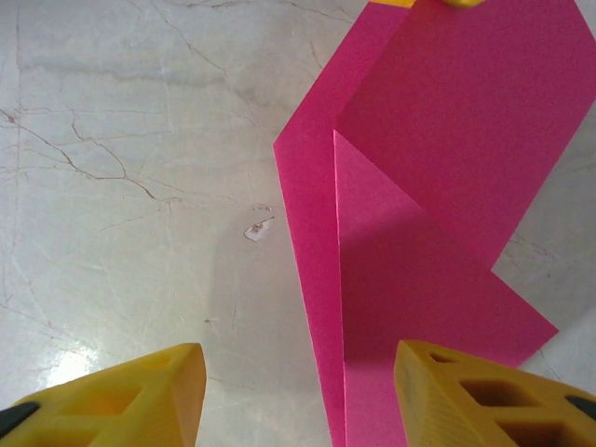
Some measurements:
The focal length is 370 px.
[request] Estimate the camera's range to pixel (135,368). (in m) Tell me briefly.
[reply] Estimated at 0.077 m.
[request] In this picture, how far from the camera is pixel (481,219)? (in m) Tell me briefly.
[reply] That's 0.132 m.
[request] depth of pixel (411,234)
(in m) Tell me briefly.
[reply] Somewhere near 0.118 m.
